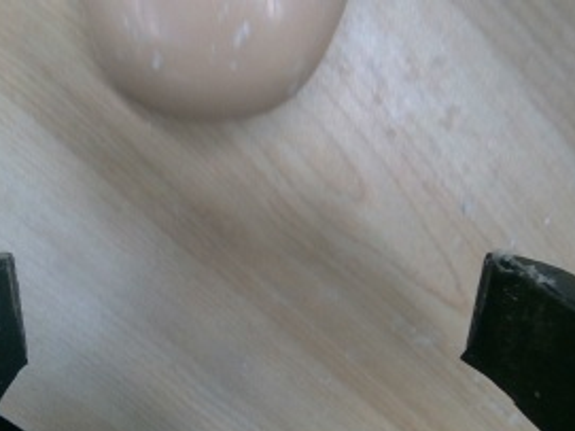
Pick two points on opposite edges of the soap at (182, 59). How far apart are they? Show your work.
Real size ≈ 4.8 cm
Endpoints: (98, 59), (319, 59)
Apparent size = 319 - 98 = 221 px
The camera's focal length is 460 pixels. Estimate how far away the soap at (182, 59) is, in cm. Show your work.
Distance from the camera = focal length · real size / apparent size = 460 · 4.8 / 221 = 10.0 cm
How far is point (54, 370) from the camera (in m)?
0.14
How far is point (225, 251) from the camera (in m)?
0.13
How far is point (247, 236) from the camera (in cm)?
13.0
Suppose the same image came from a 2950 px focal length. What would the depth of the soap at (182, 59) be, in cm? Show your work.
Distance from the camera = focal length · real size / apparent size = 2950 · 4.8 / 221 = 64.1 cm
